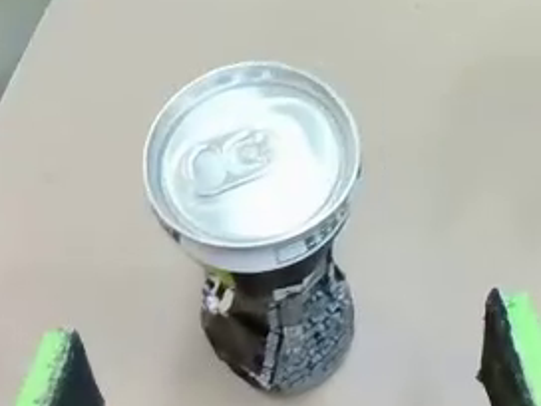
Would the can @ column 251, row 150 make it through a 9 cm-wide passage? Yes
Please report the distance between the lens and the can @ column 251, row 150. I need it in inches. 6.9 in
